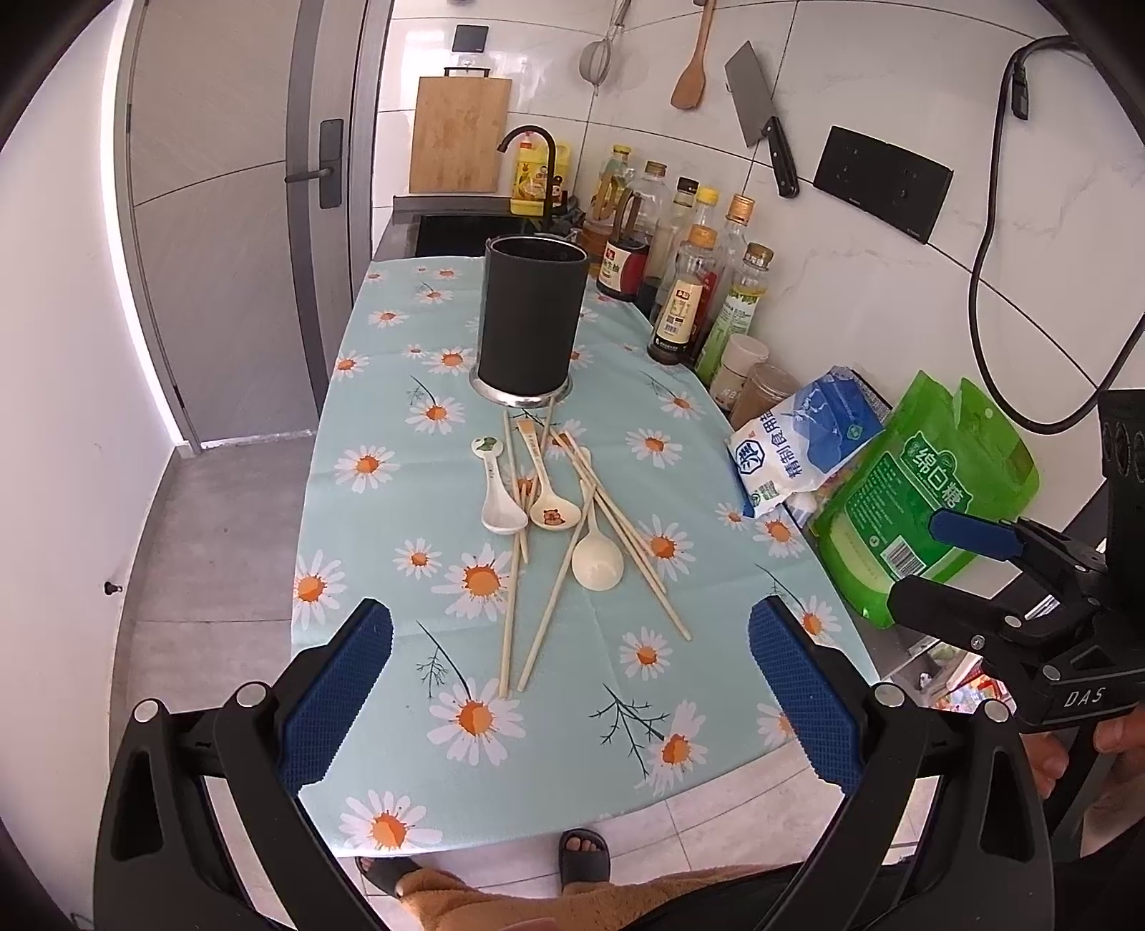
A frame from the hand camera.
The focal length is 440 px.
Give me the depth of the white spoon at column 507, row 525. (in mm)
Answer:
Estimated at 356mm.
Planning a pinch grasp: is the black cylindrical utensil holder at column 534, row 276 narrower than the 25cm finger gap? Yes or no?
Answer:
Yes
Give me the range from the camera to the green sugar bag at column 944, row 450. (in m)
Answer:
Around 0.28m.
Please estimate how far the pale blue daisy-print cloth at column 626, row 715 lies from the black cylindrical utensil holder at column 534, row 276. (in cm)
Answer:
About 37cm apart.
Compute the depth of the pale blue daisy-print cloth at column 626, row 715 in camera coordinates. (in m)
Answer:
Roughly 0.27m.
